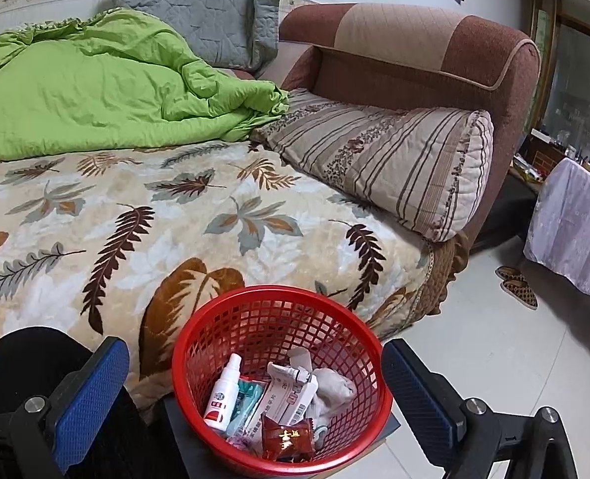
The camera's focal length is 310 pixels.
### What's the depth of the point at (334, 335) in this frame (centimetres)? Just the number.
34.6

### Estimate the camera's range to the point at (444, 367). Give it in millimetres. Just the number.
840

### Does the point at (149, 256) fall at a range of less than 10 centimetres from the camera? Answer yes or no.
no

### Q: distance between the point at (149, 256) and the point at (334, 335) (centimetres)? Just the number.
24.6

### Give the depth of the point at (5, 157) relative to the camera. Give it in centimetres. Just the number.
48.0

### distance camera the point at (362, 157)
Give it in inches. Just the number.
24.8

